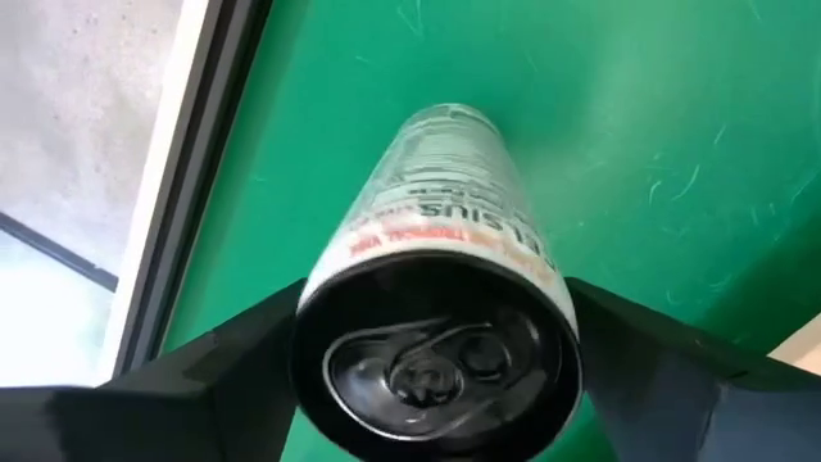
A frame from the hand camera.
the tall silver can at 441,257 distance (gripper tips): 0.041 m.
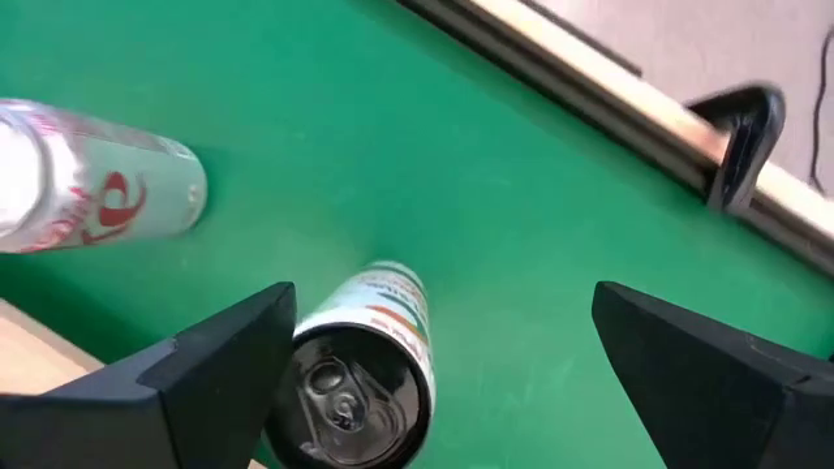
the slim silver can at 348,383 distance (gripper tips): 0.038 m.
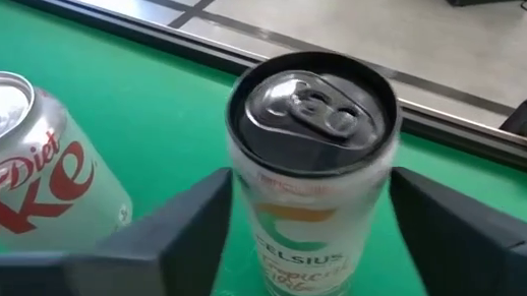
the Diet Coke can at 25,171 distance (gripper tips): 0.134 m.
